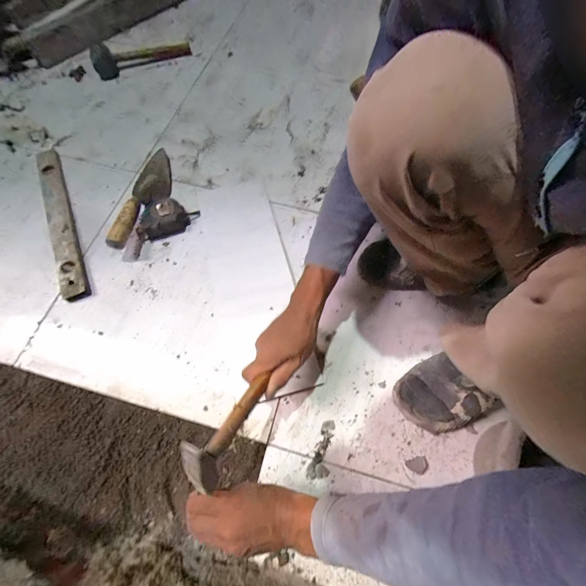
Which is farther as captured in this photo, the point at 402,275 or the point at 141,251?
the point at 141,251

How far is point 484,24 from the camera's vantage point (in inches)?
7.58

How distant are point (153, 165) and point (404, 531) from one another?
85.7 cm

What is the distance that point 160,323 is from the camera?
1.879 ft

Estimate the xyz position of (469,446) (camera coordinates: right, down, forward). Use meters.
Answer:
(0.304, 0.264, 0.490)

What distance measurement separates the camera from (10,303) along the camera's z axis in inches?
23.88

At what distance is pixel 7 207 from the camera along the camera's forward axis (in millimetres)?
698

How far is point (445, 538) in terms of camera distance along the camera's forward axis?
0.260 meters

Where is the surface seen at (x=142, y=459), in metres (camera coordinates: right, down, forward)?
(-0.257, 0.284, 0.487)

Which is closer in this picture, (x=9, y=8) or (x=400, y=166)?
(x=400, y=166)

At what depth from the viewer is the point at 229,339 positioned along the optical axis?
558 mm

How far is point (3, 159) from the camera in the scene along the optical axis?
2.559 ft

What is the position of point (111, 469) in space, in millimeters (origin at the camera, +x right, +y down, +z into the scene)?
(-305, 297, 480)

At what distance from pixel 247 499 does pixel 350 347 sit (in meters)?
0.302

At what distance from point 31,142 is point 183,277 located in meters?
0.643

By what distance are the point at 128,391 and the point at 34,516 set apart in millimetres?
207

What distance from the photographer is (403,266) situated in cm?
55.5

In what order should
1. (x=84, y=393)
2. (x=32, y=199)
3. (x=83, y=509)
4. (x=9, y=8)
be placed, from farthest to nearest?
(x=9, y=8), (x=32, y=199), (x=84, y=393), (x=83, y=509)

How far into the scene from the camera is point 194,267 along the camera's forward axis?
62.7 centimetres

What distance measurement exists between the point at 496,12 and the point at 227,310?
1.724ft

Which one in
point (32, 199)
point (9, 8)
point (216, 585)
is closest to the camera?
point (216, 585)

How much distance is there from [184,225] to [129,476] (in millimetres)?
498

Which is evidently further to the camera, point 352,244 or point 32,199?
point 32,199
